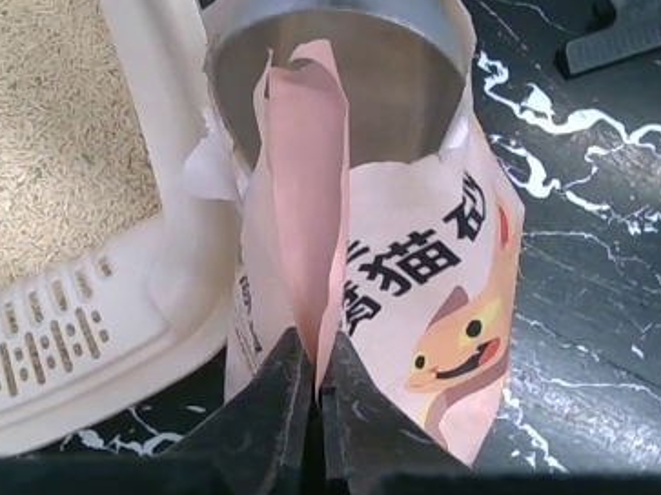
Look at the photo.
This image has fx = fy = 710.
what is distance between the surface at [523, 257] and the surface at [658, 455]
Roughly is fine. -> approx. 128 millimetres
what is distance between the surface at [197, 201] and the surface at [2, 412]
Roughly is fine. -> approx. 126 millimetres
what is distance between the surface at [148, 286] and the surface at [314, 219]
Roughly is fine. -> approx. 191 millimetres
distance from camera to the surface at [197, 201]? Roughly is fine. -> approx. 317 millimetres
what is distance of the surface at [618, 215] to the camera
Roughly is fine. -> approx. 406 millimetres
The surface at [658, 455] nearer to the lens than the surface at [2, 412]? Yes or no? -> no
What's the range from the camera to the surface at [523, 257]? Roughly is fine. -> approx. 404 millimetres
